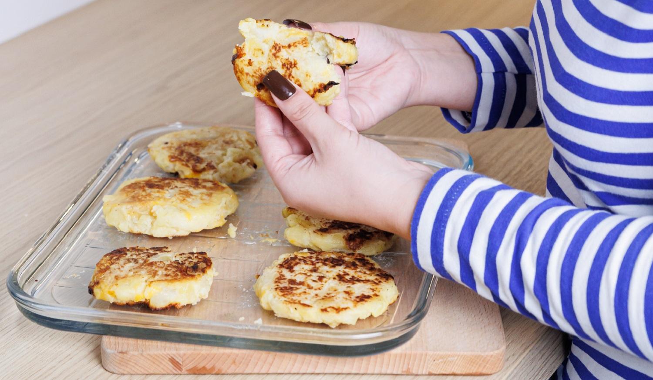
Say how far the glass baking dish at (x=232, y=260) is from the wooden cutting board at (x=424, y=354). [centimetres] Return JSON.
Answer:
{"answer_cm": 15.5}
